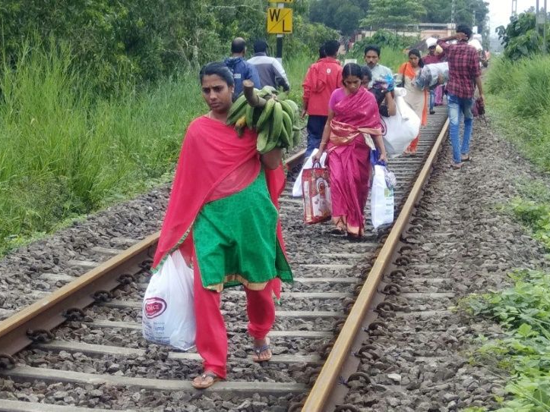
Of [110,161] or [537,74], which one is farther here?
[537,74]

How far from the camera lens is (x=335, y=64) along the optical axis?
11.1m

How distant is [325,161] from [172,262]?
428 centimetres

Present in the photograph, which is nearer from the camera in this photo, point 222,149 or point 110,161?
point 222,149

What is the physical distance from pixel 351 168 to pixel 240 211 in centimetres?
402

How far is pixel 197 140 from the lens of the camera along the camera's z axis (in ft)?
14.7

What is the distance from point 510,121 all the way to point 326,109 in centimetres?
991

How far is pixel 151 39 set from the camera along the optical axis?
59.6ft

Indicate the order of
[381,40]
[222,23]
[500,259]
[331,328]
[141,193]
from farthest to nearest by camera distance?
[381,40] → [222,23] → [141,193] → [500,259] → [331,328]

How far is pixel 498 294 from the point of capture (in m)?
5.71

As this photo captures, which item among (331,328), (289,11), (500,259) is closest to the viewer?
(331,328)

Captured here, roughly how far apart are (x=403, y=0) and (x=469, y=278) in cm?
7386

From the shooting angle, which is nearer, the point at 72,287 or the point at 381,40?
the point at 72,287

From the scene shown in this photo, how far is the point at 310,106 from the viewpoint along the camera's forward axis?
11242 millimetres

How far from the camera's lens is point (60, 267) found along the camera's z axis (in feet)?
23.2

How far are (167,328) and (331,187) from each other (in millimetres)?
4210

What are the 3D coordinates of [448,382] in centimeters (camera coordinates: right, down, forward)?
(89, 91, 453)

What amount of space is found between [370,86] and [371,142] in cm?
185

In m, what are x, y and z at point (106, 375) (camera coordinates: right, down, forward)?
(-0.91, 0.92, 4.77)

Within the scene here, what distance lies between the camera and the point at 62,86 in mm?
11320

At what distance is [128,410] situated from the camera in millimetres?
4281

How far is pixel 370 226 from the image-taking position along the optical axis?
914 cm

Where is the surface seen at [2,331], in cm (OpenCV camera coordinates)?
(-154, 71, 499)
